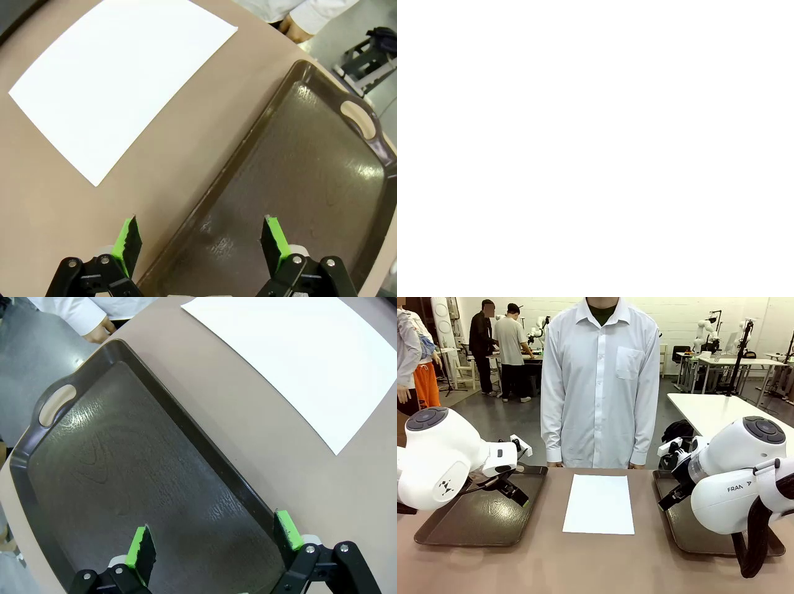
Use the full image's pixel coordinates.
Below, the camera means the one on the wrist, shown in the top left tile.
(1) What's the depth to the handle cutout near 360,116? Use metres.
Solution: Approx. 0.295 m
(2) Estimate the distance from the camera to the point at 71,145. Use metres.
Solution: Approx. 0.237 m
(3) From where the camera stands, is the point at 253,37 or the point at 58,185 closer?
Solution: The point at 58,185
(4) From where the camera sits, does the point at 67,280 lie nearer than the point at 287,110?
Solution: Yep
